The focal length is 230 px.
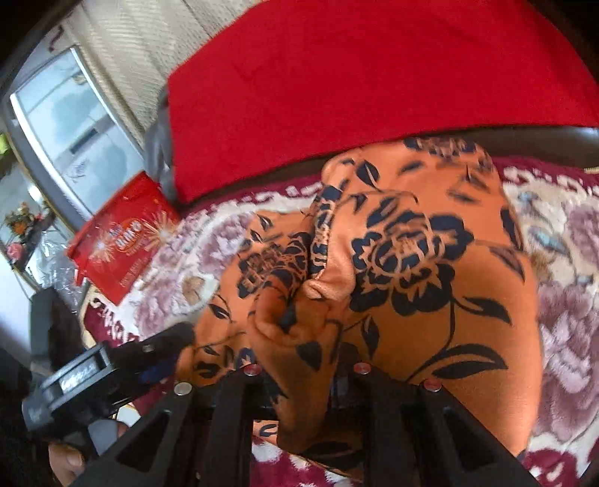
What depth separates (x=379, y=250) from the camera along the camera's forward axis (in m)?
0.13

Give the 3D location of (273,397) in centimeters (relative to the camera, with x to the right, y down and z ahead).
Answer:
(-1.1, 4.8, 7.3)

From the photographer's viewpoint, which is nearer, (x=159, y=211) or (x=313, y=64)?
(x=313, y=64)

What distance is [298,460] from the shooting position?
0.14 meters

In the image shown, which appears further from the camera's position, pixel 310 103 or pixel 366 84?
pixel 310 103

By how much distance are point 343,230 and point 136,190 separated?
621mm

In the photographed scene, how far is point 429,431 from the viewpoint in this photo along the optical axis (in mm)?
49

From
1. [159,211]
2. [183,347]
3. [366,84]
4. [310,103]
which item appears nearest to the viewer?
[183,347]

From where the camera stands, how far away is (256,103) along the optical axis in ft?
1.50

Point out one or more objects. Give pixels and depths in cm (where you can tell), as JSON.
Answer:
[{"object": "red printed bag", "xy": [124, 236], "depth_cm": 47.5}, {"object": "window", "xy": [67, 127]}, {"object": "red cloth", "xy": [356, 75], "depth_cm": 33.4}]

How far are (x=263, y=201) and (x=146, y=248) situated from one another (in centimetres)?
37.5

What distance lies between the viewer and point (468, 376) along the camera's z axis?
2.86 inches

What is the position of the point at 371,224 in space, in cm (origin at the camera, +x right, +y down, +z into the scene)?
(4.2, -2.4, 13.8)

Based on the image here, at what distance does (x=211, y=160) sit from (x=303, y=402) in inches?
25.87

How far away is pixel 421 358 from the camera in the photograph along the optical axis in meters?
0.09

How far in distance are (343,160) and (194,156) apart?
2.025 ft

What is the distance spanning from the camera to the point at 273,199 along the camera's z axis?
42.8 centimetres

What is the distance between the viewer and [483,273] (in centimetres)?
8.5
